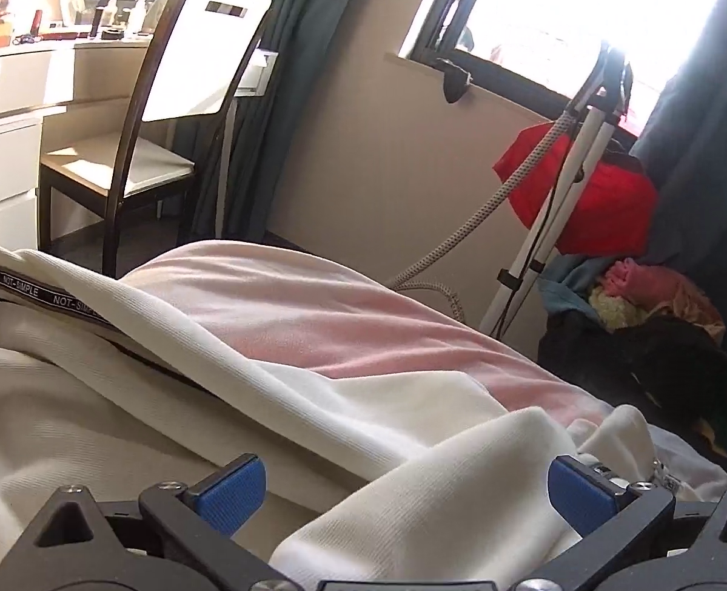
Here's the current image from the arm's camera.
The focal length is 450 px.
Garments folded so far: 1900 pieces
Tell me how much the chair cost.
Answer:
I can't tell the chair's price from a photo.
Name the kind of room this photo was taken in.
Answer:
A bedroom
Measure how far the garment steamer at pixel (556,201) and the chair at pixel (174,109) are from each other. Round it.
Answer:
89 centimeters.
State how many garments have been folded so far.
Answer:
1900 pieces have been folded so far.
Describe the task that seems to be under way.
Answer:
The gripper seems to be handling or folding a cream-white garment on a bed.
